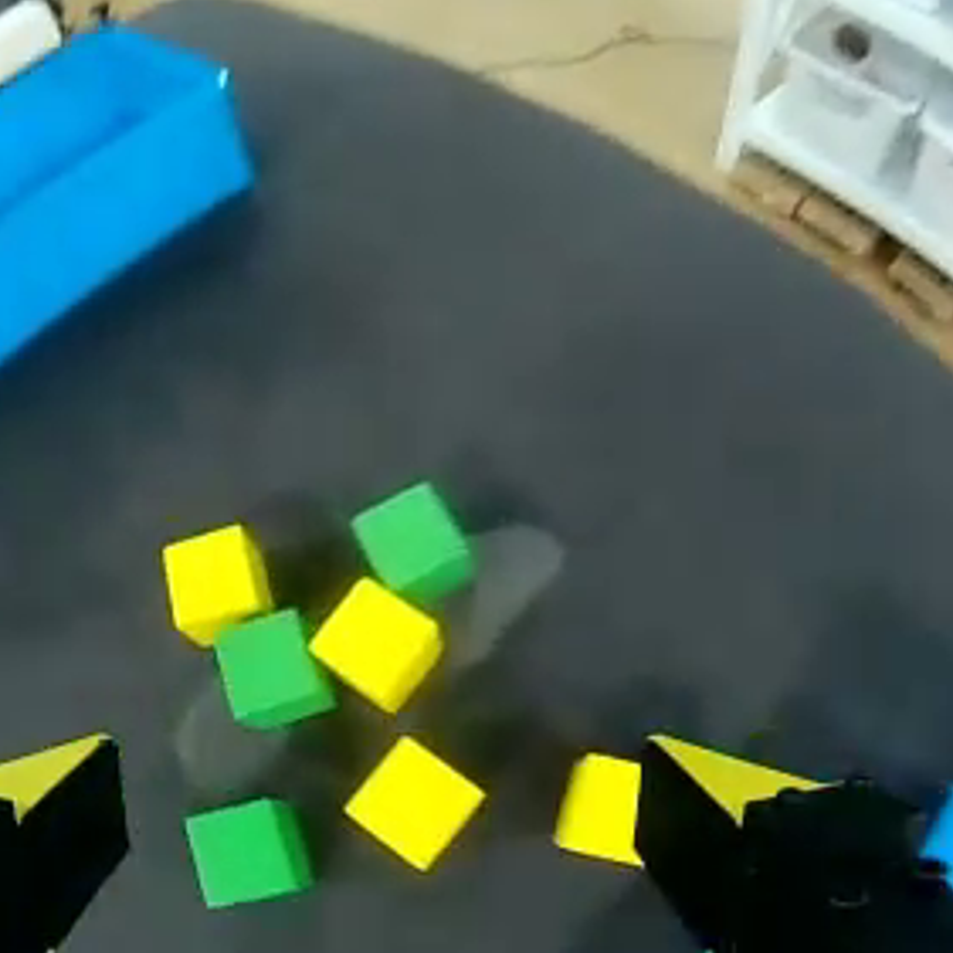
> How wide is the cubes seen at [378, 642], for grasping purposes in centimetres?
around 3.6 cm
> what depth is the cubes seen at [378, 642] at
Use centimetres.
around 22.2 cm
